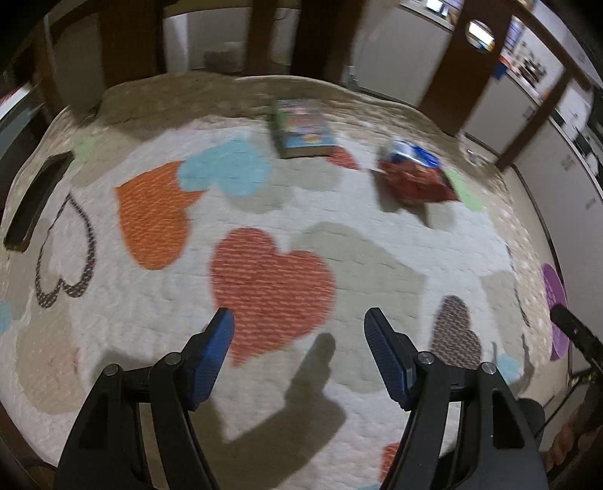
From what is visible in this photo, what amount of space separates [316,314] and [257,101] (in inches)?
9.48

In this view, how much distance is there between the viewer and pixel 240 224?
0.569 feet

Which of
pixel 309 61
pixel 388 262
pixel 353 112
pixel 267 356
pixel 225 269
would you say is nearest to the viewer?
pixel 267 356

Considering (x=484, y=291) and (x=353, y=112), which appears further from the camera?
(x=353, y=112)

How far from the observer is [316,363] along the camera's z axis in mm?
137

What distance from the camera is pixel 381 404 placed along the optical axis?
0.422 ft

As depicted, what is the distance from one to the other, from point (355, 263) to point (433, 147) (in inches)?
10.29

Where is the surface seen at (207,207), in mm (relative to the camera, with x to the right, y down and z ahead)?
(-76, -36, 177)

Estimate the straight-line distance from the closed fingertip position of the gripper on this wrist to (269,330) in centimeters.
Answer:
2.8

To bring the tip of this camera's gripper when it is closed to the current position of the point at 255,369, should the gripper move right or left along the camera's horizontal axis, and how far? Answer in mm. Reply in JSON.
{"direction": "left", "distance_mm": 27}

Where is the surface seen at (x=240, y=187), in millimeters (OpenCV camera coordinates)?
(-52, -55, 191)

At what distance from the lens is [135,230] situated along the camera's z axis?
15.8 centimetres

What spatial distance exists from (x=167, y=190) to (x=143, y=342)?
13.1 centimetres

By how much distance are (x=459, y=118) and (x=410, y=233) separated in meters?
0.236

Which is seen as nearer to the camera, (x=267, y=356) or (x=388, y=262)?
(x=267, y=356)

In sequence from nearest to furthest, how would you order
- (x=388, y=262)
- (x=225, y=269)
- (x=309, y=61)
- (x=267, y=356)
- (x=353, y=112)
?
(x=267, y=356)
(x=225, y=269)
(x=388, y=262)
(x=309, y=61)
(x=353, y=112)

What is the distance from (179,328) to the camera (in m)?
0.132

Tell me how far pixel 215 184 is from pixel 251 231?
6.0 centimetres

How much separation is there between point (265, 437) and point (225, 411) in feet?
0.099

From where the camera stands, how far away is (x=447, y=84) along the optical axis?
0.208 meters

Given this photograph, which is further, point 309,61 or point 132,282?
point 309,61

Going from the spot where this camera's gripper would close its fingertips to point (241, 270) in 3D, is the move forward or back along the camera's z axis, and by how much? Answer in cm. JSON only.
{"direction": "forward", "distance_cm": 2.7}

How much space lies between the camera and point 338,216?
194 millimetres

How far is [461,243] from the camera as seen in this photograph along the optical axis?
0.212 metres

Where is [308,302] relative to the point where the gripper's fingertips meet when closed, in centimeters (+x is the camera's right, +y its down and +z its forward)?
(0.6, 0.0, 2.5)

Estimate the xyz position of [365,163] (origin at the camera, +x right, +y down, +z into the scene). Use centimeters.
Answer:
(7.4, -9.9, 24.3)

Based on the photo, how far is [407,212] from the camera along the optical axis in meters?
0.215
